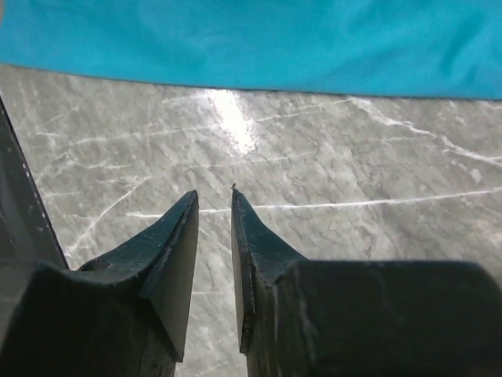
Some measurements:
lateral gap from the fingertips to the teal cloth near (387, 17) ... 11.8cm to the right
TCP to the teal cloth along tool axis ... 15.5cm
